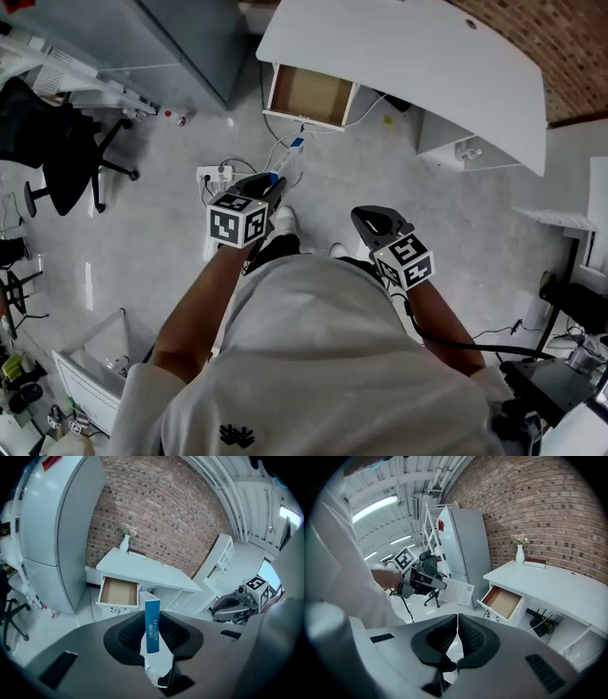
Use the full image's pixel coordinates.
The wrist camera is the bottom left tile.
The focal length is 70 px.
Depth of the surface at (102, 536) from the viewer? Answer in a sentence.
It's 30.2 inches away.
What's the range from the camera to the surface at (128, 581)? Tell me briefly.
Close to 29.3 inches.
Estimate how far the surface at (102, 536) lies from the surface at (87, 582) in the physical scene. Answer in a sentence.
That's roughly 32.4 inches.
